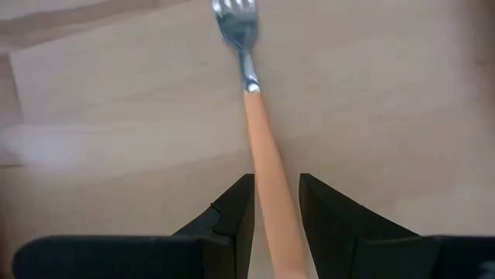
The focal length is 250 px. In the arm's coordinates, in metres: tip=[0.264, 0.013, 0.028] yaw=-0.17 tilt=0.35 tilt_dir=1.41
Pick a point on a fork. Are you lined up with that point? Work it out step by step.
Fork: at (259, 147)
Going straight down, the gripper lands at: (266, 173)
Error right in the picture: about -0.004 m
Error up in the picture: about 0.016 m
Picture right, in the arm's axes = (cos(yaw), sin(yaw)) = (cos(-0.17), sin(-0.17)) = (0.986, -0.169)
Picture up, in the arm's axes = (-sin(yaw), cos(yaw)) = (0.169, 0.986)
Move = error right * picture right + error up * picture up = -0.004 * (0.986, -0.169) + 0.016 * (0.169, 0.986) = (-0.001, 0.016) m
New position = tip + move = (0.264, 0.013) + (-0.001, 0.016) = (0.263, 0.029) m
Distance to move = sqrt((-0.001)^2 + 0.016^2) = 0.016 m
Lined up (within 0.02 m)? 0.016 < 0.02, so yes
